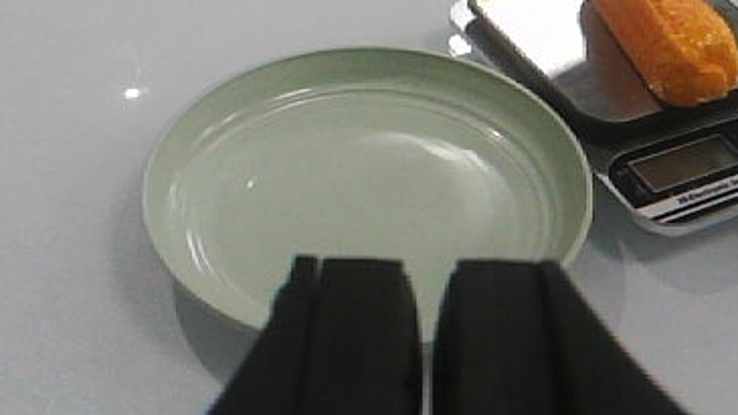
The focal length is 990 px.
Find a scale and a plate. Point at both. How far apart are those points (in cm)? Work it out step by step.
Scale: at (686, 171), depth ≈ 45.9 cm
Plate: at (413, 156), depth ≈ 48.1 cm
Gap in the image plane ≈ 12.7 cm
Depth gap = 48.1 - 45.9 = 2.2 cm
Straight-line distance = sqrt(gap in the image plane^2 + depth gap^2) = sqrt(12.7^2 + 2.2^2) = 12.9 cm
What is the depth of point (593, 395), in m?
0.084
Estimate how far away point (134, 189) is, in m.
0.465
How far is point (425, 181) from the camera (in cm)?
46.8
